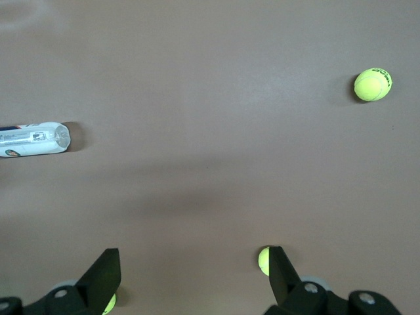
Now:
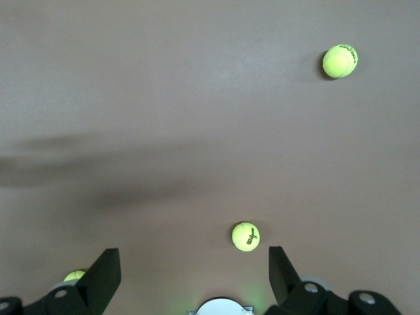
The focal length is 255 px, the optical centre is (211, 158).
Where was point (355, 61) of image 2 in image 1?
[389, 84]
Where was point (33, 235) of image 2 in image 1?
[64, 248]
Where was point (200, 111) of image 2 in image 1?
[229, 133]
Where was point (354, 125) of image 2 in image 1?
[389, 149]
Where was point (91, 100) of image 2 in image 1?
[125, 121]
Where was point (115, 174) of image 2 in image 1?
[144, 193]
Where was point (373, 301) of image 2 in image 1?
on the gripper
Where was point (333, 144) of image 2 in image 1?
[365, 168]
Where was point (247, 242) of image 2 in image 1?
hidden
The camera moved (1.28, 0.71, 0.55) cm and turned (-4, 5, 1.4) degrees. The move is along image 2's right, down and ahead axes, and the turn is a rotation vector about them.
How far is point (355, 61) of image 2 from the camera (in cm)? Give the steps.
Same point in image 1: (389, 84)
Lens distortion: small
Corrected for the turn = (389, 84) rotated by (4, -5, -1.4) degrees = (359, 65)
Parallax in x = 359 − 355 = 4 px, too small to triangulate
Estimated depth ≈ 51.8 cm
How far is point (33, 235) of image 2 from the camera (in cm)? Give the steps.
Same point in image 1: (64, 248)
Lens distortion: small
Corrected for the turn = (64, 248) rotated by (4, -5, -1.4) degrees = (39, 237)
Parallax in x = 39 − 33 = 6 px, too small to triangulate
Estimated depth ≈ 66.7 cm
